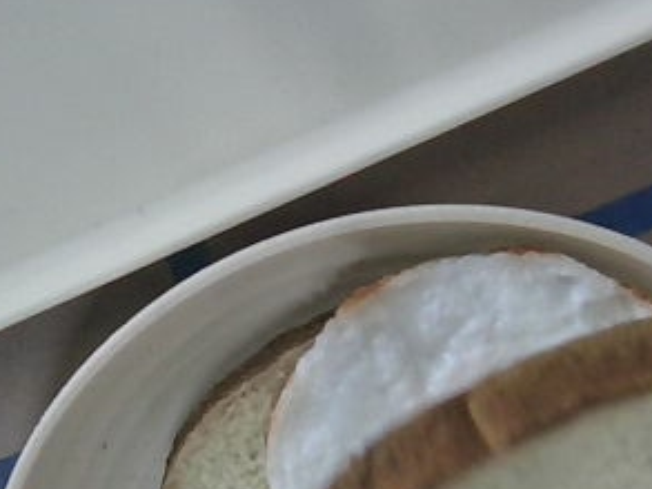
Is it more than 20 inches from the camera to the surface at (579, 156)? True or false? false
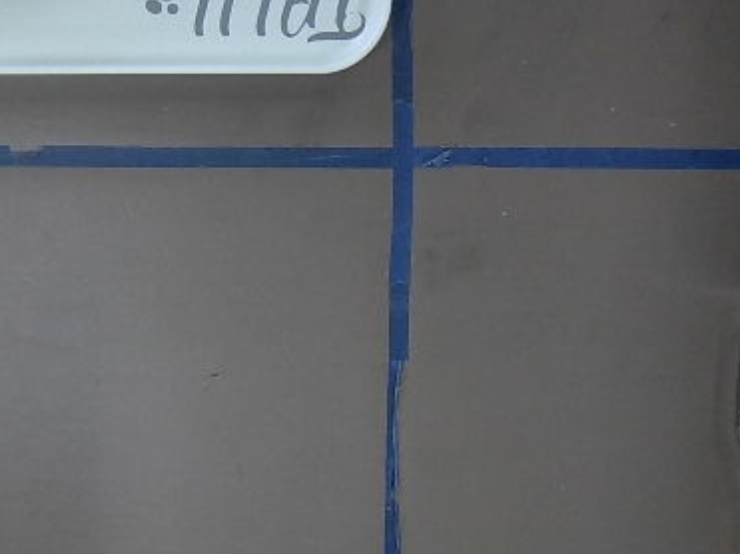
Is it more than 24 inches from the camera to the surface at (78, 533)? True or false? false
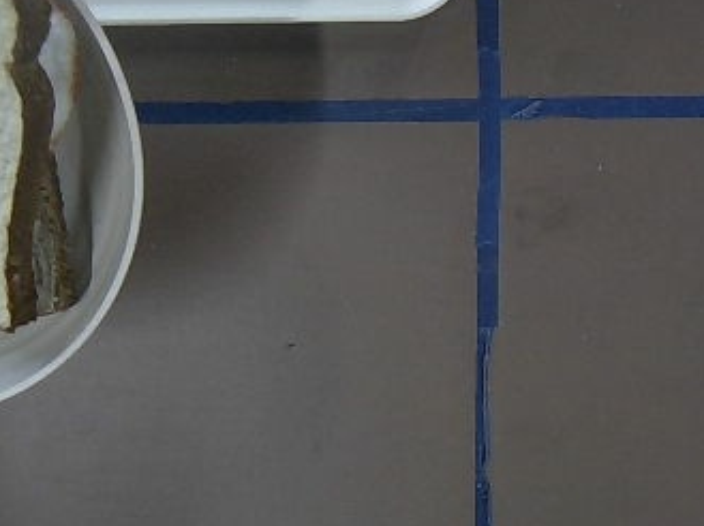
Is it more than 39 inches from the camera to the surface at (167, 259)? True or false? false
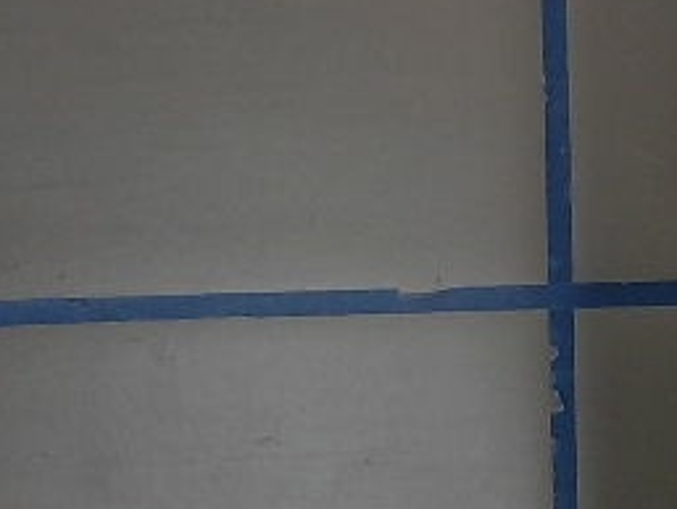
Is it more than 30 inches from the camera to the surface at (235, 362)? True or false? false
